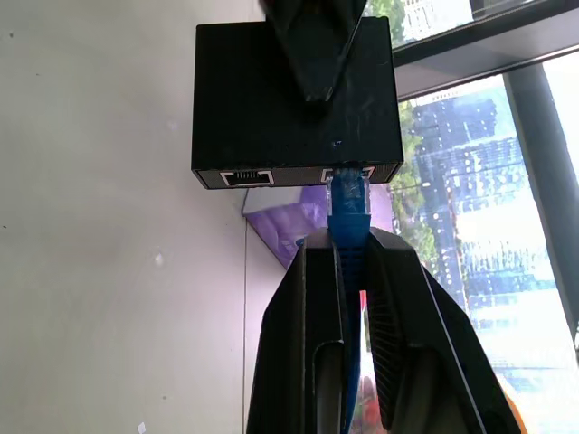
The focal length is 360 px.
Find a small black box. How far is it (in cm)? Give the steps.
Location: (258, 136)
Edge pixels: (193, 106), (397, 99)
Size in the image = sqrt((397 - 193)^2 + (106 - 99)^2) = 204 px
Physical size ≈ 5.7 cm
Depth = focal length * physical size / size in the image = 360 * 5.7 / 204 = 10.1 cm
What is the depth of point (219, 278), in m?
0.298
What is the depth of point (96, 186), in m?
0.202
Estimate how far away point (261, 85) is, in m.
0.102
